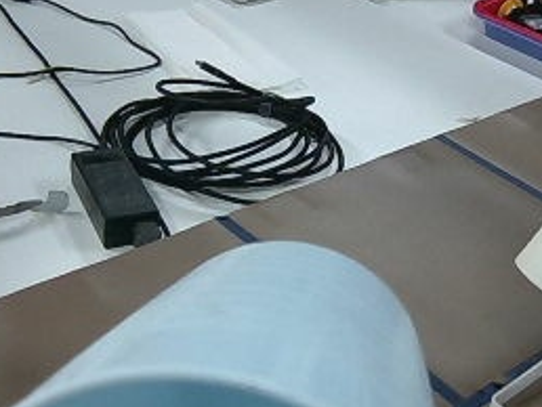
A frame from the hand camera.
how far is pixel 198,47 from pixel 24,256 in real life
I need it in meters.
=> 0.42 metres.
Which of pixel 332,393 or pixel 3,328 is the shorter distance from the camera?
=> Pixel 332,393.
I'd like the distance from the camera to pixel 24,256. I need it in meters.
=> 0.78 metres.
